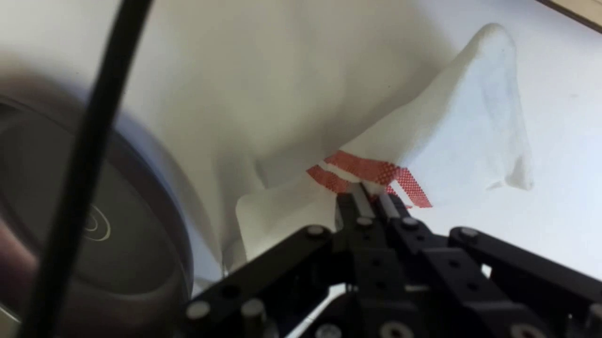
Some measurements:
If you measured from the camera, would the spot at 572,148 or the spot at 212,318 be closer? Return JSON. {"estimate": "spot at 212,318"}
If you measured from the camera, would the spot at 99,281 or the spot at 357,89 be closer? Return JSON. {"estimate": "spot at 357,89"}
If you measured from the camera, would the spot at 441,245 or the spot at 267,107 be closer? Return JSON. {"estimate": "spot at 441,245"}
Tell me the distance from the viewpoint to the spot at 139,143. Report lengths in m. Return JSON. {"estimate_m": 0.294}
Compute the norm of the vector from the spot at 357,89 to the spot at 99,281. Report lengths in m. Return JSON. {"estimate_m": 0.375}
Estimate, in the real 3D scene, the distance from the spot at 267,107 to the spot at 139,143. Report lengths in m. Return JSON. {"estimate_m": 0.121}
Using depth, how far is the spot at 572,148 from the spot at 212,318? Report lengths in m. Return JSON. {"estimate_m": 0.248}
